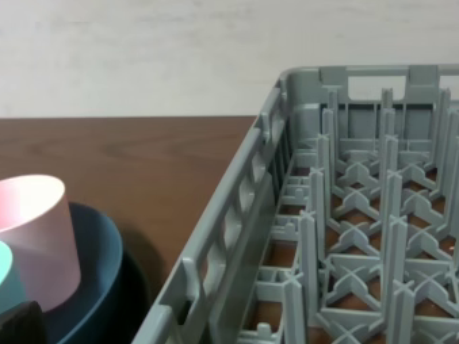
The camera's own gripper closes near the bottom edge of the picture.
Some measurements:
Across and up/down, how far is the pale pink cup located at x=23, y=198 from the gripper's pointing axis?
Left 18.7 cm / down 7.7 cm.
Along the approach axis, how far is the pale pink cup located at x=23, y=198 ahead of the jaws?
Approximately 21.3 cm.
